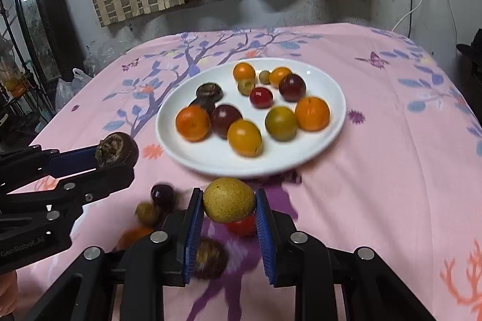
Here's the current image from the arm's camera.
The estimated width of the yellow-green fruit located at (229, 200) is 3 cm.
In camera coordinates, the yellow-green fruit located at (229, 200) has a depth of 11 cm.
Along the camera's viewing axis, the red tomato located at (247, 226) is 18 cm out.
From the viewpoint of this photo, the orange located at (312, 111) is 25 cm away.
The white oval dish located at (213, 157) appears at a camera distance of 27 cm.
